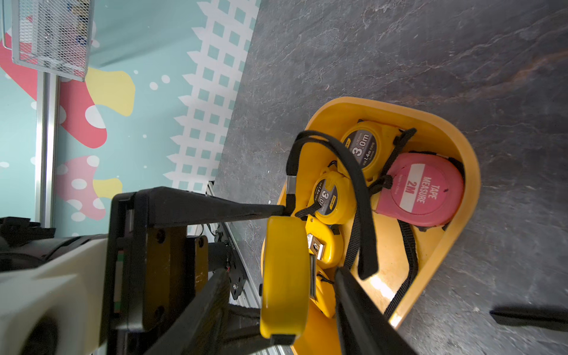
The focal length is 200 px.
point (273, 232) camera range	102 millimetres
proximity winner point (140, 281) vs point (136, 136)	point (140, 281)
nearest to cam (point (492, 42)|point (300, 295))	point (300, 295)
